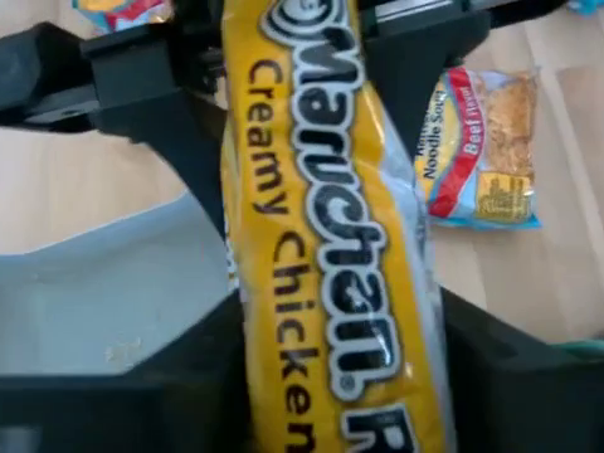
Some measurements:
more distant: the spot at pixel column 478, row 271 or the yellow Maruchan noodle packet at column 321, row 215 ... the spot at pixel column 478, row 271
more distant: the spot at pixel column 588, row 42 or the spot at pixel column 306, row 102 ... the spot at pixel column 588, row 42
more distant: the spot at pixel column 399, row 230 or the spot at pixel column 544, row 176 ... the spot at pixel column 544, row 176
spatial distance the yellow Maruchan noodle packet at column 321, row 215 to the spot at pixel column 544, row 176 ... 30.3 cm
camera range to the spot at pixel column 544, row 366 ... 5.9 cm
the spot at pixel column 505, row 355 z-depth ... 6.4 cm
direct distance the spot at pixel column 306, row 102–the spot at pixel column 478, row 271 ... 25.9 cm
